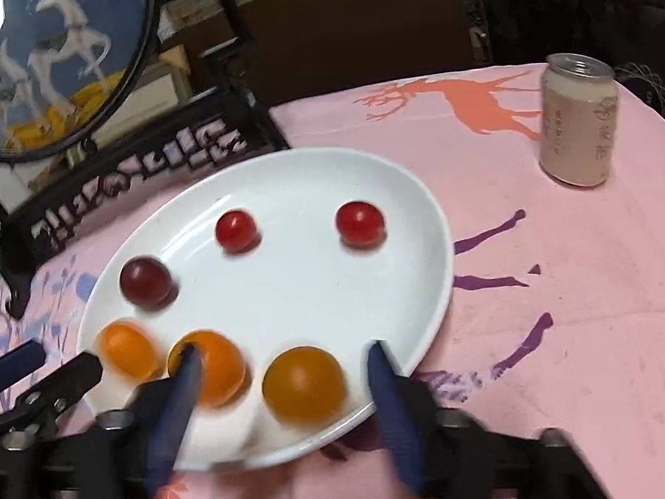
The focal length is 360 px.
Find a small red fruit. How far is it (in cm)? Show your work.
Position in the image: (361, 226)
Edges: (336, 225), (384, 225)
Size in the image = 384 - 336 = 48 px
Real size ≈ 3.1 cm
Distance = focal length * real size / size in the image = 360 * 3.1 / 48 = 23.2 cm
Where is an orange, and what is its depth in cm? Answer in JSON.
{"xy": [123, 345], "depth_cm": 19.7}
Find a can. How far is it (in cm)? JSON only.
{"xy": [576, 141], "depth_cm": 18.1}
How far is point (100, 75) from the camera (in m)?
0.29
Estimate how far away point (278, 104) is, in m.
1.02
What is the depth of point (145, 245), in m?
0.30
